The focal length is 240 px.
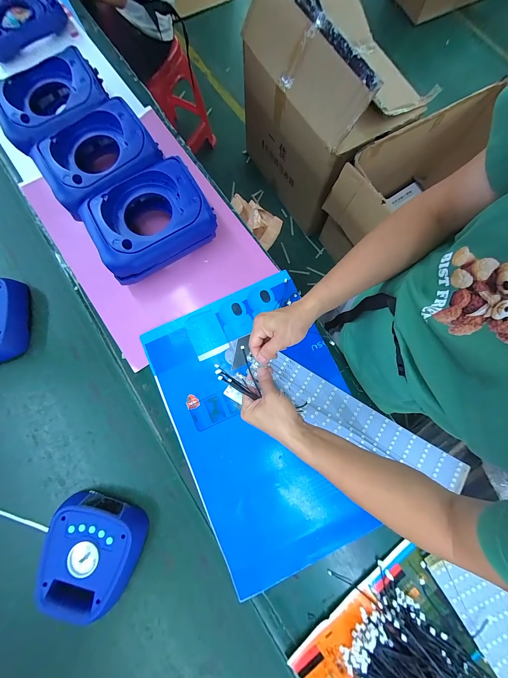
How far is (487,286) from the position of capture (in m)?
0.221

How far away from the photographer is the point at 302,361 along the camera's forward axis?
498 millimetres

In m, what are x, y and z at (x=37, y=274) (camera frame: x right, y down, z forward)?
(-0.472, -0.140, 0.531)

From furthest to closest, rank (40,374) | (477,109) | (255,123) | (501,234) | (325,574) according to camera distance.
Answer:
(255,123), (477,109), (40,374), (325,574), (501,234)

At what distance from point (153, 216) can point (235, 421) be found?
47.6 cm

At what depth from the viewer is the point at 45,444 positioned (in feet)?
1.535

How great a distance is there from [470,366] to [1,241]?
2.862 feet

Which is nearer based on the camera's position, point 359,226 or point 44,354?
point 44,354

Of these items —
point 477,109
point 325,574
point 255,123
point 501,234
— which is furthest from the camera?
point 255,123

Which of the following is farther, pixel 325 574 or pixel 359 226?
pixel 359 226

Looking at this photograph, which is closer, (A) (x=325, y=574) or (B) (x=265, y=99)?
(A) (x=325, y=574)

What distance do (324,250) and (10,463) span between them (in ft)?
4.551

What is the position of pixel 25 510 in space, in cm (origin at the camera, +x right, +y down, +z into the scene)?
(-41.7, 31.2, 44.3)

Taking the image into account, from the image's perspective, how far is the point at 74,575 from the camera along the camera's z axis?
1.294ft

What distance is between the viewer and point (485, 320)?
0.723 feet

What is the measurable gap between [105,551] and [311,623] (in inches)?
14.42

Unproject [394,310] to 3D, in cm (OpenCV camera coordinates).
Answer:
(19.3, -3.9, 33.3)

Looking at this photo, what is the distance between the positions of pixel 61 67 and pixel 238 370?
0.719 meters

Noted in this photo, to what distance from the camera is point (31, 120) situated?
48.0cm

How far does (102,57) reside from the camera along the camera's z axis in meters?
0.621

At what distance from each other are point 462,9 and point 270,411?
243.6 cm

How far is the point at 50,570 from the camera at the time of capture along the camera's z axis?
39.7 centimetres

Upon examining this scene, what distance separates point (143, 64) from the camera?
93.8 centimetres
